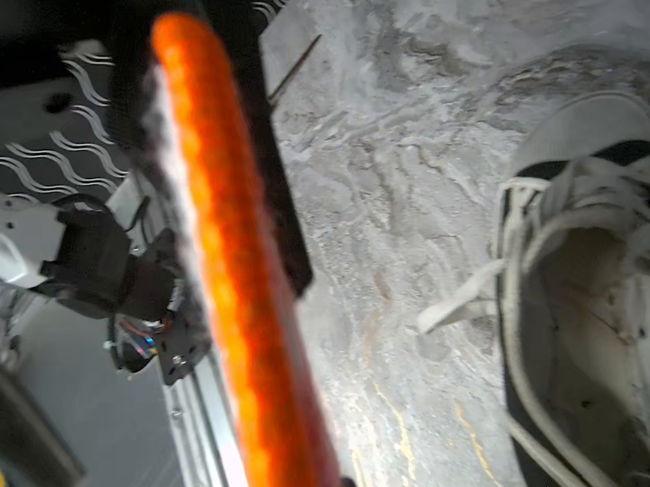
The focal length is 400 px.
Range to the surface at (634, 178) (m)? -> approximately 0.19 m
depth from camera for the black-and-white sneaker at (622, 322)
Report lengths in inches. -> approximately 8 in
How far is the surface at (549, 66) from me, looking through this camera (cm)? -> approximately 32 cm
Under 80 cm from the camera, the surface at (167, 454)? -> yes
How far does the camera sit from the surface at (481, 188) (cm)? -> approximately 31 cm
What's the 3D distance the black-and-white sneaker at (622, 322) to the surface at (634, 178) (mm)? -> approximately 72 mm
